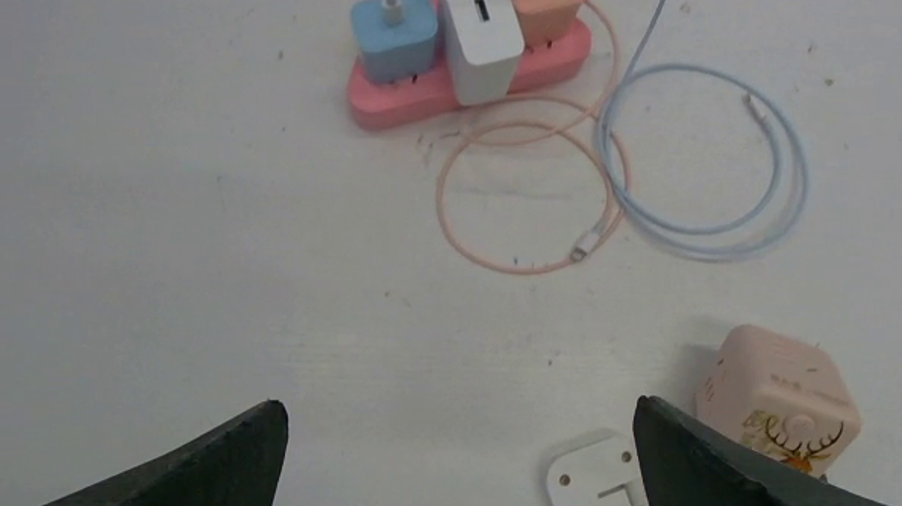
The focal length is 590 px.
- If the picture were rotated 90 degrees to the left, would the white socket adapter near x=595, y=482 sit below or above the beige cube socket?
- Below.
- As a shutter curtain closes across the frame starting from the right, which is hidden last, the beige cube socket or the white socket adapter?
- The white socket adapter.
